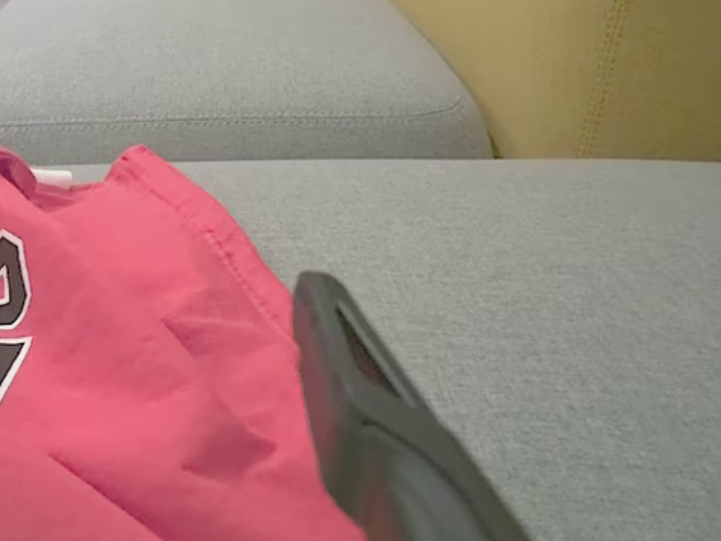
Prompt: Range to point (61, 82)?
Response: 0.628 m

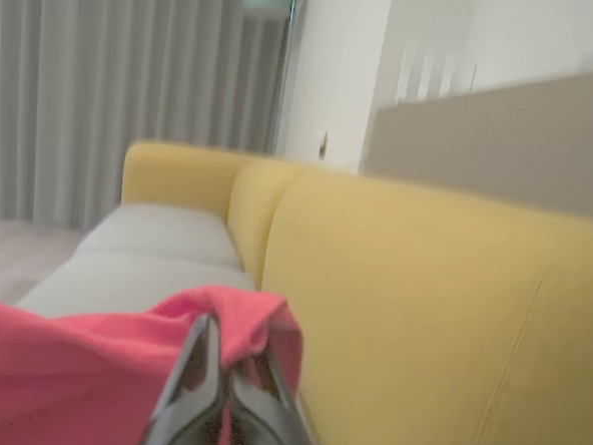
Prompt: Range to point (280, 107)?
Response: 3.470 m

